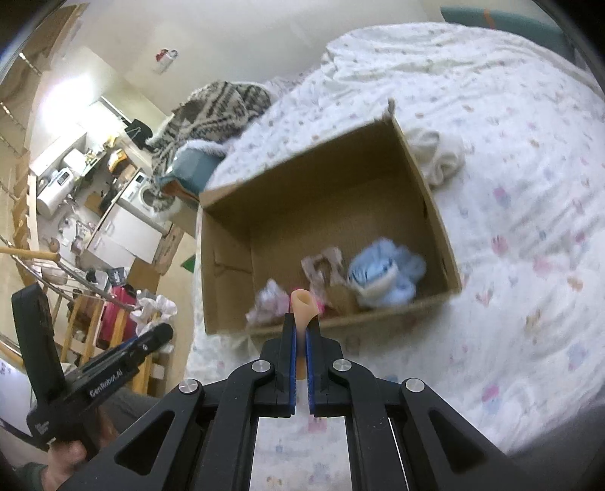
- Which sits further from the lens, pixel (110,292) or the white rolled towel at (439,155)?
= pixel (110,292)
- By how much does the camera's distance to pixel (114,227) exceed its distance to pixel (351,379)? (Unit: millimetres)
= 1922
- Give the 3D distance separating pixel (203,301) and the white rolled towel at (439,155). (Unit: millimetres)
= 369
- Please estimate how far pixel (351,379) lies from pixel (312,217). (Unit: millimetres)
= 289
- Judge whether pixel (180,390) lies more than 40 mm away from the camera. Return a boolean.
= True
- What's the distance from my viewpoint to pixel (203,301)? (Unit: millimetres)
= 283
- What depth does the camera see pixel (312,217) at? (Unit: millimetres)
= 340
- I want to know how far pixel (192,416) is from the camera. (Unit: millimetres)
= 54
